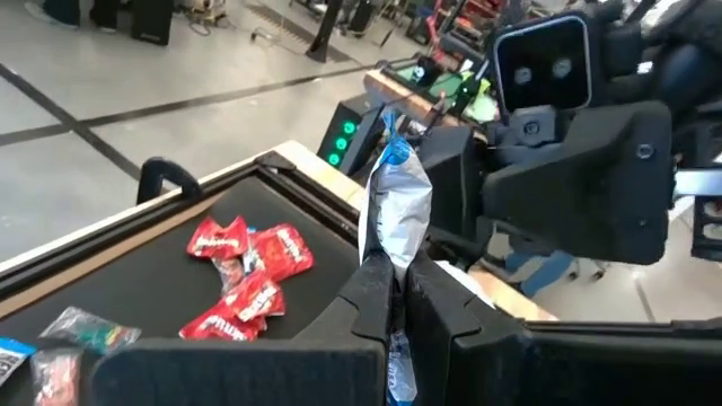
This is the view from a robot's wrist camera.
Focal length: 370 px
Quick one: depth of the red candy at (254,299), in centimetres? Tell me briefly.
Estimated at 46 centimetres.
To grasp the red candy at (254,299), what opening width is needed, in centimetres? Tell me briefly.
I'd estimate 6 centimetres.
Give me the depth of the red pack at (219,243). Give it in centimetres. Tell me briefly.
50 centimetres or so.
